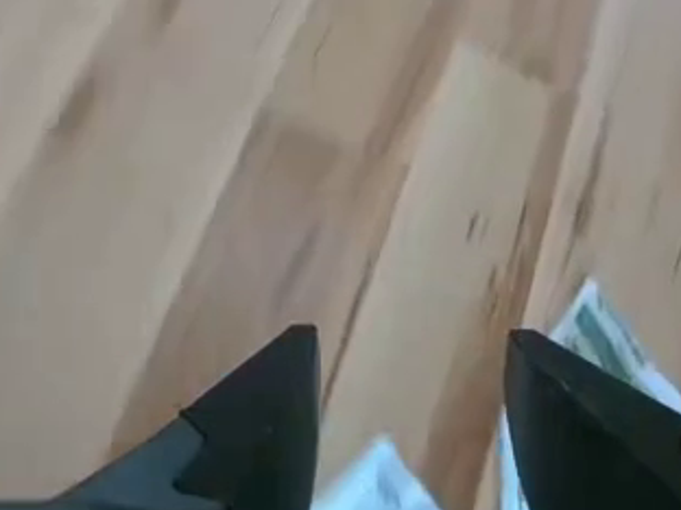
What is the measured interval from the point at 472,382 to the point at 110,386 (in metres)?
0.088

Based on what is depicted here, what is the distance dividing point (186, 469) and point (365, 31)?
0.162 metres

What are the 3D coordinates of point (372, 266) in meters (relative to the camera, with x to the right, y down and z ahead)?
(0.008, 0.003, 0.183)

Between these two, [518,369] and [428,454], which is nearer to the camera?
[518,369]

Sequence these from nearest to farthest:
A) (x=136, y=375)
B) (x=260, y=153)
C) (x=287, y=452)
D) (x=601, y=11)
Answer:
1. (x=287, y=452)
2. (x=136, y=375)
3. (x=260, y=153)
4. (x=601, y=11)

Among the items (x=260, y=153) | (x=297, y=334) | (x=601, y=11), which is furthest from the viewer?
(x=601, y=11)

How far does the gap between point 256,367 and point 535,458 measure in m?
0.038

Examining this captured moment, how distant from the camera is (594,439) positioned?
0.075 m

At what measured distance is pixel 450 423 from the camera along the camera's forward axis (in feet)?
0.582

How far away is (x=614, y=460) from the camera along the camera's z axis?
0.071m

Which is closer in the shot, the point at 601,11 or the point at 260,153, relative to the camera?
the point at 260,153

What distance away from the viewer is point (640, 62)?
229 millimetres

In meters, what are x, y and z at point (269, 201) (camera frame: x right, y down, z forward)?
(-0.018, -0.014, 0.180)

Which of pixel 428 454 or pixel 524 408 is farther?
pixel 428 454

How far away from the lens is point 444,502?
172 millimetres

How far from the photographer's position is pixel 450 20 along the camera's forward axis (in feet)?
0.692

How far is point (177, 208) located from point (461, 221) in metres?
0.076

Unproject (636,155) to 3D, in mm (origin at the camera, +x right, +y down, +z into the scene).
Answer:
(93, -31, 218)

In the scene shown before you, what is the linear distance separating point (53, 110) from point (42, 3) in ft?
0.096

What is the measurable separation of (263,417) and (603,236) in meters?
0.158

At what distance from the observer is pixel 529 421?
0.305ft

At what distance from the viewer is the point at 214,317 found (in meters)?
0.168

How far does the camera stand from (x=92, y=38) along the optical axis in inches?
6.99
